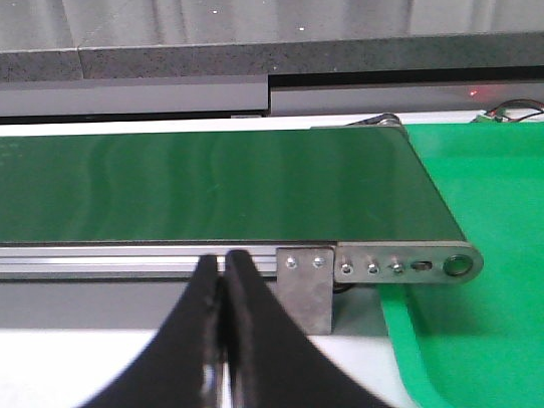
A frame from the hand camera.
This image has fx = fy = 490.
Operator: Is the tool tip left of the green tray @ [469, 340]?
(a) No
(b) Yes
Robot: (b)
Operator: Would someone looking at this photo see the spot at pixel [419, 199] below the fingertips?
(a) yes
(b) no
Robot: (b)
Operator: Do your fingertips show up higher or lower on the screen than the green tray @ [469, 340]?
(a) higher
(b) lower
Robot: (a)
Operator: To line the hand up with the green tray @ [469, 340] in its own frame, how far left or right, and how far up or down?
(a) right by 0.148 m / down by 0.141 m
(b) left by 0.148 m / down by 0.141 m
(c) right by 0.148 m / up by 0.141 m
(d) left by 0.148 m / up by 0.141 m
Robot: (a)
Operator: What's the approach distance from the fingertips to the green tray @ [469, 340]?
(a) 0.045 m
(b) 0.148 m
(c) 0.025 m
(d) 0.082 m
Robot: (b)
